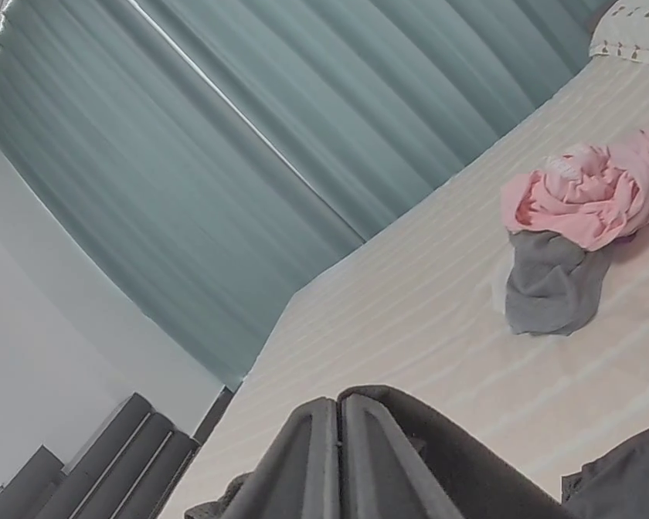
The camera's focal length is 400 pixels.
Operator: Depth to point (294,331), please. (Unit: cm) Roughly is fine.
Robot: 138 cm.
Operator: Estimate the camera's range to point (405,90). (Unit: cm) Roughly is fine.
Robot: 152 cm.
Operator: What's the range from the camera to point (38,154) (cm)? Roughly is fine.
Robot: 229 cm.
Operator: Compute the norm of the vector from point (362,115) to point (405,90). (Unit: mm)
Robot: 211 mm.
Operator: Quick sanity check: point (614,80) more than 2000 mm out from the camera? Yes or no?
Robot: No.
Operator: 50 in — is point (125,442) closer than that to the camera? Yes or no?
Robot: No.
